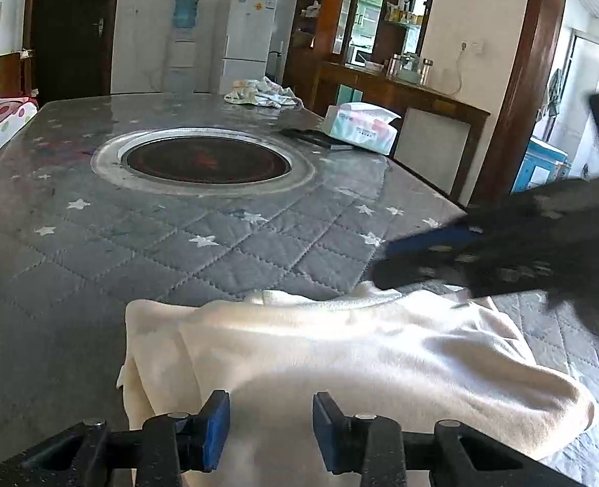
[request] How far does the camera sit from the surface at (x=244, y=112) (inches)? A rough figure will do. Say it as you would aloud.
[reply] Thirty-three inches.
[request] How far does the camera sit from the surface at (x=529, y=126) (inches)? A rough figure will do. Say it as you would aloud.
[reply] Seventy-nine inches.
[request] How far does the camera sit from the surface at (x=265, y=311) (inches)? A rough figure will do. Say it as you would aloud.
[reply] Eight inches.
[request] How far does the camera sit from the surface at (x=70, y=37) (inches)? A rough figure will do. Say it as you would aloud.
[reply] One hundred thirty inches.
